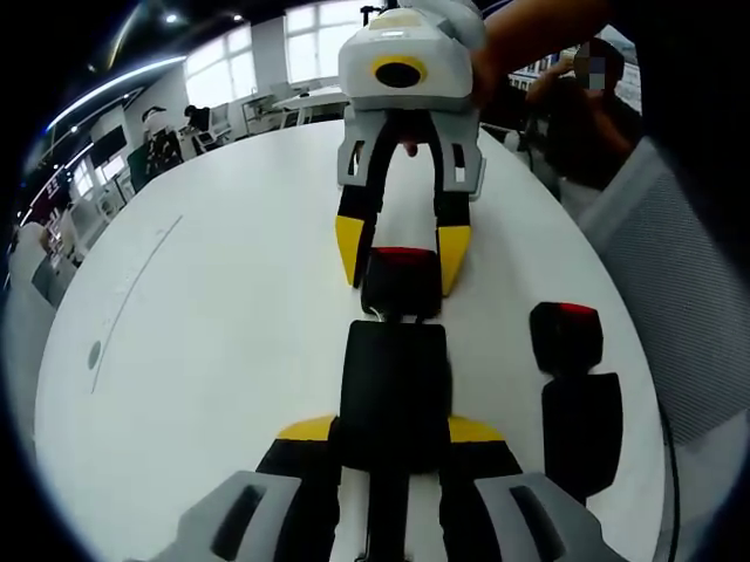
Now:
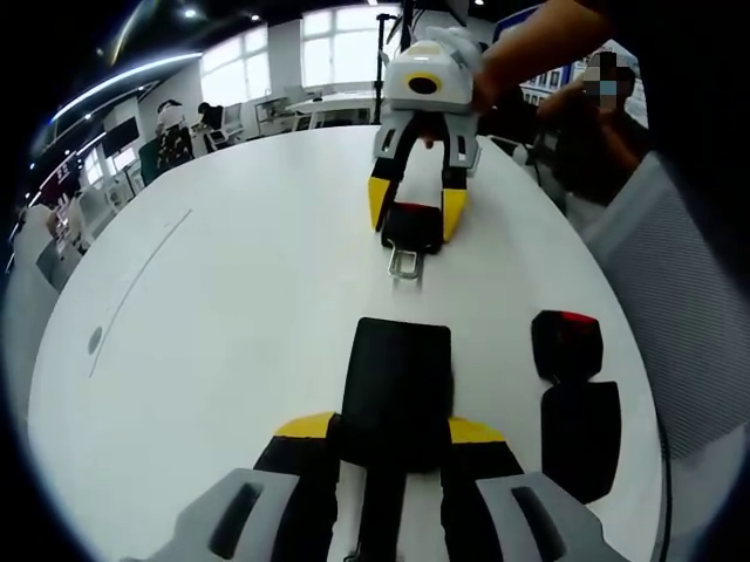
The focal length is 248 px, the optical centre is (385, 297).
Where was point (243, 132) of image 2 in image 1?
[231, 132]
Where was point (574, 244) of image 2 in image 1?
[570, 231]
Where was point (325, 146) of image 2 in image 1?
[312, 143]
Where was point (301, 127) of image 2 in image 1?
[289, 123]
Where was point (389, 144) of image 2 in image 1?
moved
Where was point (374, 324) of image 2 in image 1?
[367, 327]
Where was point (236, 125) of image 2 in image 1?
[223, 126]
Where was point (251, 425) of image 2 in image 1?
[252, 433]
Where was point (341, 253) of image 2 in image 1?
[333, 252]
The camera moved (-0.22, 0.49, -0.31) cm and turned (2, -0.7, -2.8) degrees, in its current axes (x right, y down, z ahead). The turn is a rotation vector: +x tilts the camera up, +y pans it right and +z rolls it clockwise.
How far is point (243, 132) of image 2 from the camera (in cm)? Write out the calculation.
Match in image 1: (231, 132)
Lens distortion: too large to triangulate
Depth ≈ 280.1 cm
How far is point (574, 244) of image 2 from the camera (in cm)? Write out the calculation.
Match in image 1: (570, 231)
Lens distortion: too large to triangulate
Depth ≈ 23.7 cm
